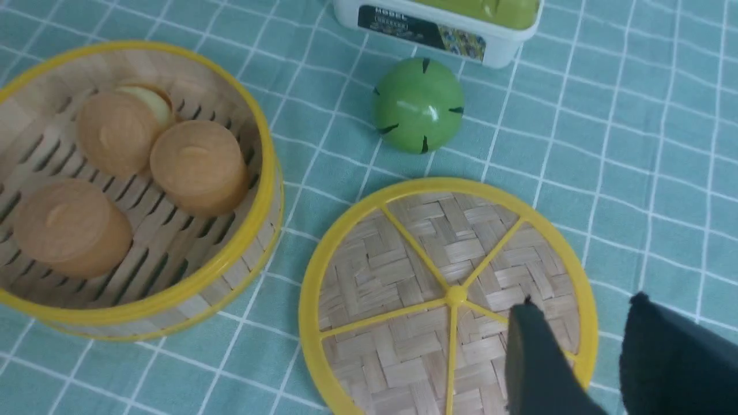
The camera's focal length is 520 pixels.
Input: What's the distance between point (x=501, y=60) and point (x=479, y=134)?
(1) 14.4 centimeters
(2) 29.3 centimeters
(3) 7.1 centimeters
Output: 3
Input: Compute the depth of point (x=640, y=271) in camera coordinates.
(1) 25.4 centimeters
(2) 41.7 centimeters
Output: 2
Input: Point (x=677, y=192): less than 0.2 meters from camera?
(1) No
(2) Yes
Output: 1
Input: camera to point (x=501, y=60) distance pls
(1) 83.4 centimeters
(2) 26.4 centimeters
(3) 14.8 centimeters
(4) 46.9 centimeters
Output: 4
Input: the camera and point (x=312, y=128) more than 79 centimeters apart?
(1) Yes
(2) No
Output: 2
